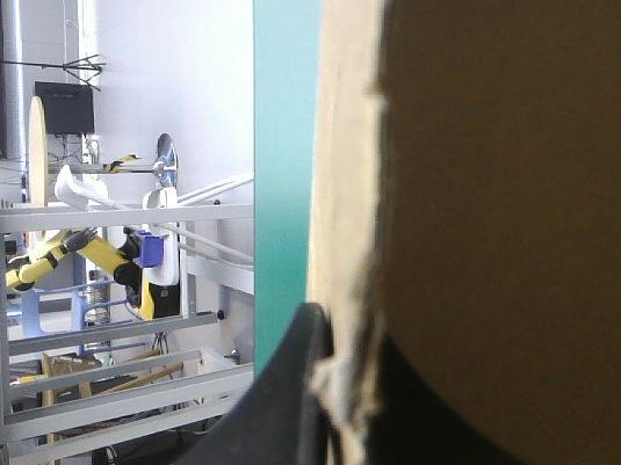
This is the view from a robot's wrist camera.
Report the depth value at the spot at pixel [291, 371].
0.09 m.
I'm checking: the spot at pixel [70, 132] further than 2.5 m from the camera? Reply YES or NO.
YES.
In the actual world, the spot at pixel [175, 92] is how far from the spot at pixel [197, 307]?
1.49 m.
Quick one: the spot at pixel [197, 307] nearer the lens than the spot at pixel [179, 419]? Reply YES or NO.
NO.
Tell me how far into the scene the spot at pixel [103, 9] sits, measured from the camera.
5.17 m.
What is the depth value of the spot at pixel [175, 92]?
3.98 m.
